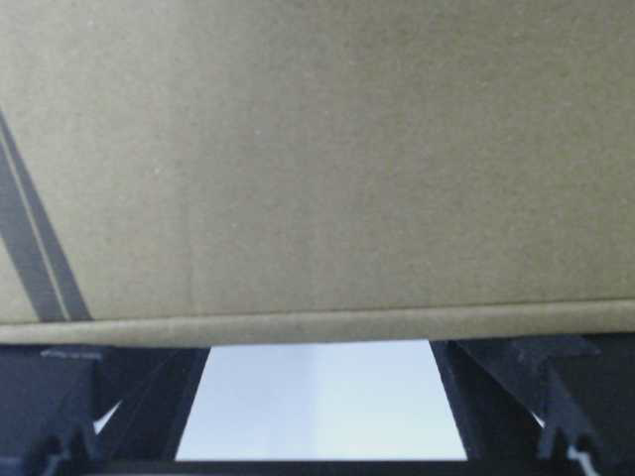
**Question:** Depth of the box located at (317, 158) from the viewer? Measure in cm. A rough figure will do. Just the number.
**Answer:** 8

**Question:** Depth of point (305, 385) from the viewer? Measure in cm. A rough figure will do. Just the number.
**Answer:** 32

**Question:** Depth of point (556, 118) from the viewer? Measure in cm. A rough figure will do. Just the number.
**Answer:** 8

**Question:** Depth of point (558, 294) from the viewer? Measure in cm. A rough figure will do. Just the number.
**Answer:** 9

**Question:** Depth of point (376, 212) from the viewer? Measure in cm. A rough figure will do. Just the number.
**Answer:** 9

